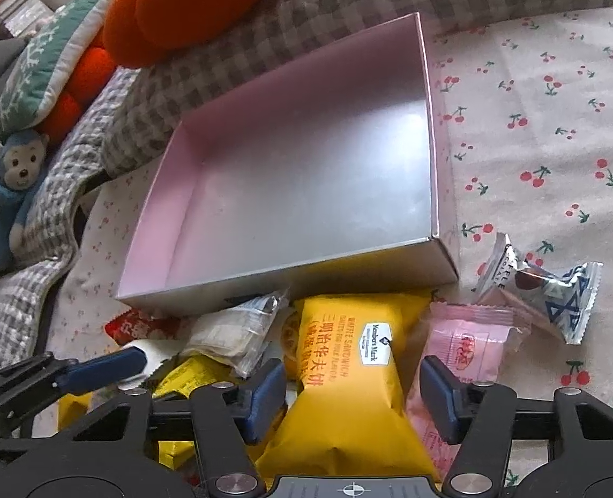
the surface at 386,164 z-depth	10 in
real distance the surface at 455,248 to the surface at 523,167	3 in
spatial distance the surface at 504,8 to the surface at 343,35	6 in
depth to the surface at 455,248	8 in
